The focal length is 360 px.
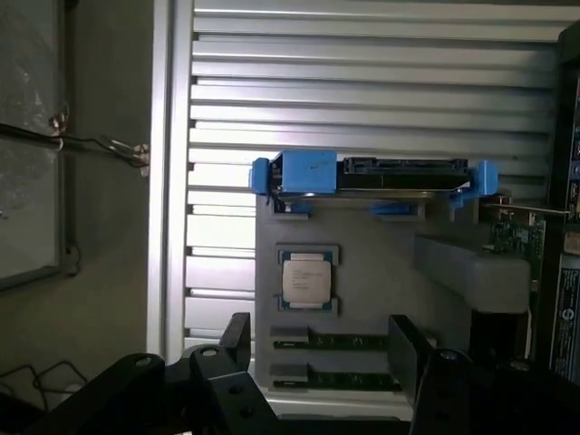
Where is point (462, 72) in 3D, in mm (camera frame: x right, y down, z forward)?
(157, -136, 320)

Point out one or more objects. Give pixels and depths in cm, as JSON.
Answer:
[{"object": "grey holder", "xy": [381, 271], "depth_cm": 32.4}, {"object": "cpu", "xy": [304, 276], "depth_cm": 31.4}]

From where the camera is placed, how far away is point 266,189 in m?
0.171

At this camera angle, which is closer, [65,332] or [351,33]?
[351,33]

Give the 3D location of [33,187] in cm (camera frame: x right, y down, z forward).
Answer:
(-75.7, -10.3, 104.7)

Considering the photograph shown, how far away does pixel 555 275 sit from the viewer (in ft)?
1.009

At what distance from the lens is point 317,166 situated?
0.170 meters

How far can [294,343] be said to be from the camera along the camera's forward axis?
30.8 centimetres

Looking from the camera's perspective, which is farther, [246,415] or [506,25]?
[506,25]

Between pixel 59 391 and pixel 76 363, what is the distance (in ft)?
0.387

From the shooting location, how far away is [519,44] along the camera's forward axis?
31.7 cm

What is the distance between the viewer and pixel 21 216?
1049 millimetres

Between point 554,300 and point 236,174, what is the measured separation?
304mm

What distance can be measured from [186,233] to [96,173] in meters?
0.994

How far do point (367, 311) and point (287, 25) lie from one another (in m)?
0.271

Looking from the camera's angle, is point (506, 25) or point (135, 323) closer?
point (506, 25)

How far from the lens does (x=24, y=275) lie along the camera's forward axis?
1006mm

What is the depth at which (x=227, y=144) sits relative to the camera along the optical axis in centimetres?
33.4
